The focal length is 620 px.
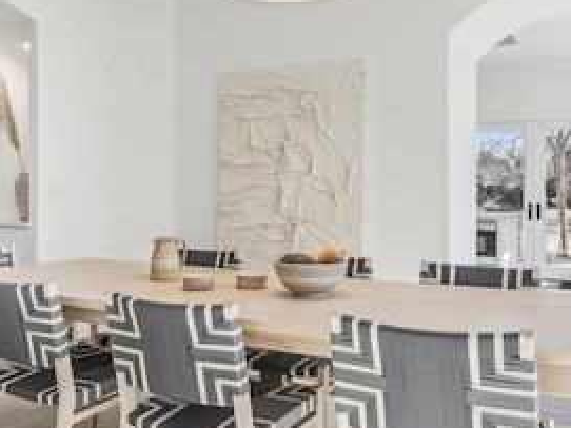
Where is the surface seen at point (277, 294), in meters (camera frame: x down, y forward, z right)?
(0.29, 2.28, -0.03)

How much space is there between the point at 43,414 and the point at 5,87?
9.83 ft

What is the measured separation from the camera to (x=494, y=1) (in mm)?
3655

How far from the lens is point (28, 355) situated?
2097 millimetres

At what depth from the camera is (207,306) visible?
5.37ft

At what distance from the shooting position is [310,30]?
14.0ft

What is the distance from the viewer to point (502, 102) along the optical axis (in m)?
7.59

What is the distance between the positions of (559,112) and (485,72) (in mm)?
1023

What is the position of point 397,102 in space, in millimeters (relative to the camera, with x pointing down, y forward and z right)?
(-723, 3982, 723)

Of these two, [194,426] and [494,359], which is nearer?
[494,359]

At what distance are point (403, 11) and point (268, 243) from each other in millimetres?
1821

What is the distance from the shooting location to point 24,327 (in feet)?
6.81

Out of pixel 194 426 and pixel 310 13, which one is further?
pixel 310 13

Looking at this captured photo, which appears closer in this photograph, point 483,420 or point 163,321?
point 483,420

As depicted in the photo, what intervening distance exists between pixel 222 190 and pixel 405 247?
1467 mm

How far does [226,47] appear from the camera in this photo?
4661 millimetres

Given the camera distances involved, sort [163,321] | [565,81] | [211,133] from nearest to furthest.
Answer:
[163,321], [211,133], [565,81]

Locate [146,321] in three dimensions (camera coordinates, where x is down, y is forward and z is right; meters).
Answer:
(0.30, 1.75, -0.38)

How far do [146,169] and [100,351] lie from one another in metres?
2.50

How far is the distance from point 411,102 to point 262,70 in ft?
3.76

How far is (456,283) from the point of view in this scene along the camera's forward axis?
8.76 feet

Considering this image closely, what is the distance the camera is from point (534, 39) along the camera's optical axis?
6201mm

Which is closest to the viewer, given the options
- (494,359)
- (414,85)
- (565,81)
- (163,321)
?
(494,359)
